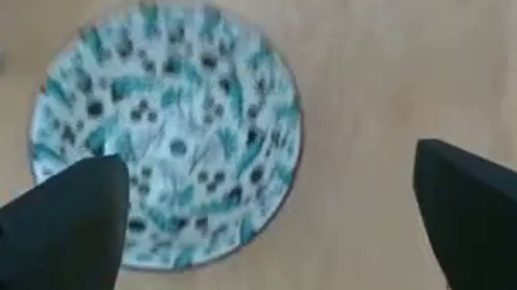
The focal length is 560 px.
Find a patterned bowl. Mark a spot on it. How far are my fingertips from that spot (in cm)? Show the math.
Where the fingertips would meet: pixel (267, 160), depth ≈ 11.0 cm
Patterned bowl: pixel (170, 95), depth ≈ 28.8 cm
Ahead = object depth - fingertip depth = 28.8 - 11.0 = 17.8 cm
Right of the fingertips ≈ -3.3 cm
Down from the fingertips ≈ -0.3 cm
Total distance = √(ahead² + right² + down²) = √(17.8² + (-3.3)² + (-0.3)²) = 18.1 cm
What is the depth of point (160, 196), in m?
0.272
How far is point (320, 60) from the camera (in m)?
0.305
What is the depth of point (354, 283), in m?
0.266
